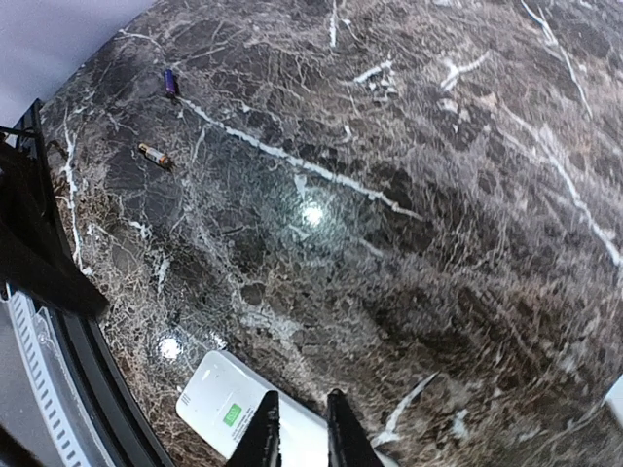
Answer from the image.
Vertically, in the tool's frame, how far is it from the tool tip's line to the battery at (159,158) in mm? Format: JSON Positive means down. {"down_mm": -29}
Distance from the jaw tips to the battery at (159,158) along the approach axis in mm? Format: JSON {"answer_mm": 220}
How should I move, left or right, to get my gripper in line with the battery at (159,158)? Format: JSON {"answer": "left"}
